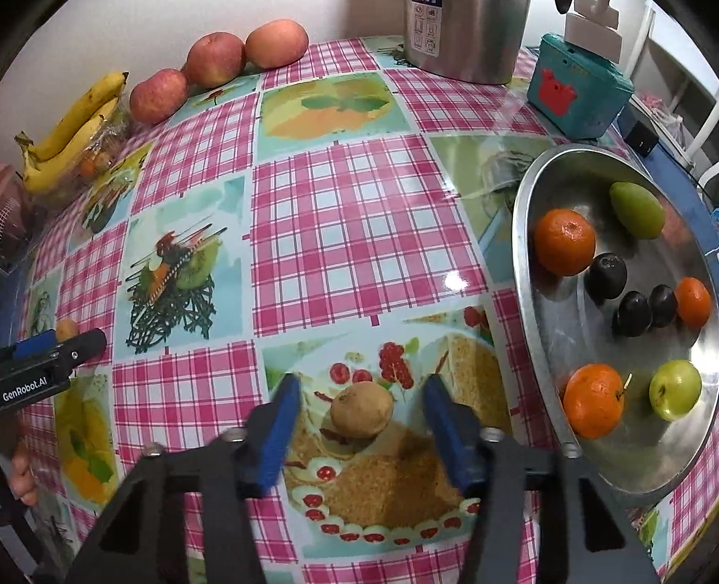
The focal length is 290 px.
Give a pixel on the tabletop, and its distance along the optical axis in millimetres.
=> (360, 230), 154mm
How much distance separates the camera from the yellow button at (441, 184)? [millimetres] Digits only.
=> No yellow button in view
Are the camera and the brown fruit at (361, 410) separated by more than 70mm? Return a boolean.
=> True
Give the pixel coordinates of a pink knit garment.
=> Not in view
